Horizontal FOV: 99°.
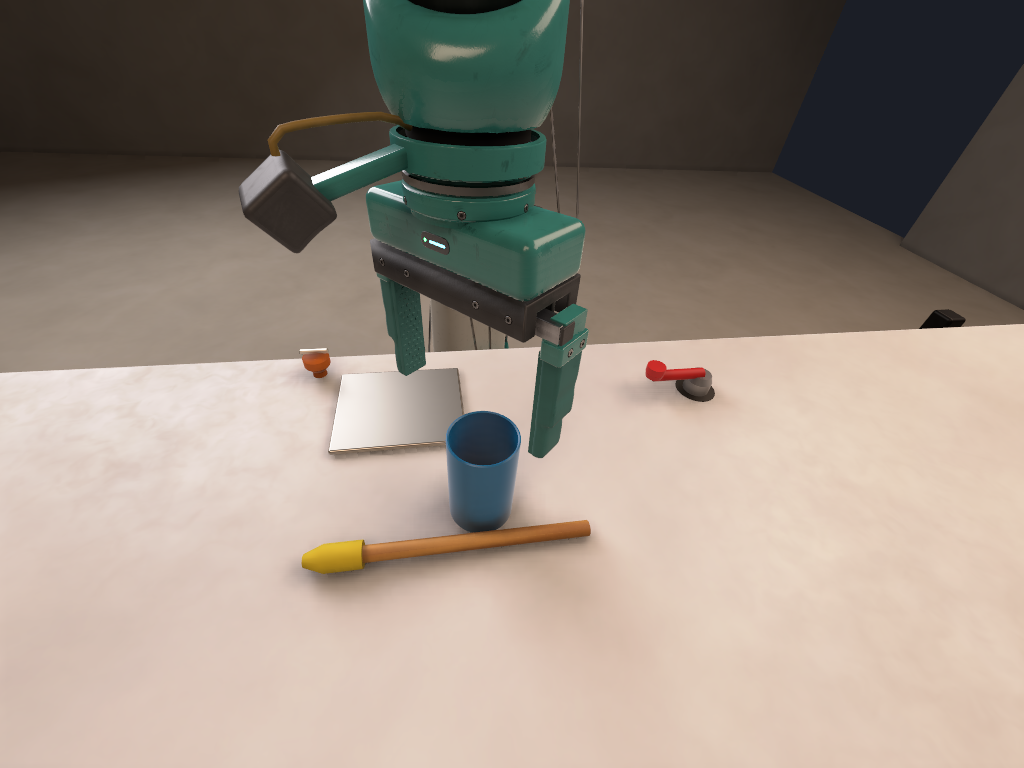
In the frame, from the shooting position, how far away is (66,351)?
1.723 m

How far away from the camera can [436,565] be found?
0.414 metres

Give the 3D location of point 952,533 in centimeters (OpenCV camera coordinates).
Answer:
(48.8, 16.5, 48.2)

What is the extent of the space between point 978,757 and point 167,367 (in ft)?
3.014

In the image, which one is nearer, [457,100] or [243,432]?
[457,100]

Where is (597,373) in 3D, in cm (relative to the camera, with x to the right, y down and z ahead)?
(12.8, -1.6, 64.9)

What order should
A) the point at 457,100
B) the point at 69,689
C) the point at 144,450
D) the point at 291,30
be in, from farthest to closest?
the point at 291,30 → the point at 144,450 → the point at 69,689 → the point at 457,100

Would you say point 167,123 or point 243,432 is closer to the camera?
point 243,432

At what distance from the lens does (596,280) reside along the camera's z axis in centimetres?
249.2

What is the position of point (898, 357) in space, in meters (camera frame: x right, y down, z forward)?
(0.657, -0.045, 0.739)

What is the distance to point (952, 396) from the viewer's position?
2.193 ft

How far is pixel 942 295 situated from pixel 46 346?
181.32 inches

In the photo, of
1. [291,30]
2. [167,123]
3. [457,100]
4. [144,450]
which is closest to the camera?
[457,100]

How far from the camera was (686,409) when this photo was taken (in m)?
0.604

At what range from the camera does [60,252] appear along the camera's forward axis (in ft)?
7.554

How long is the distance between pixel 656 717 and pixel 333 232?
294.8 cm

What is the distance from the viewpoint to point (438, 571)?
1.344ft

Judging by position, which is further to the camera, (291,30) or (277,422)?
(291,30)

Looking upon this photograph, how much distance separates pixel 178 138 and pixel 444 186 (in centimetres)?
472.2

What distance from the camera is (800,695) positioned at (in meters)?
0.354

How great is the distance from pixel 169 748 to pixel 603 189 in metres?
4.102

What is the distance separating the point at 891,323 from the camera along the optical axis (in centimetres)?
235.8

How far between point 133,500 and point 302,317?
5.670 ft
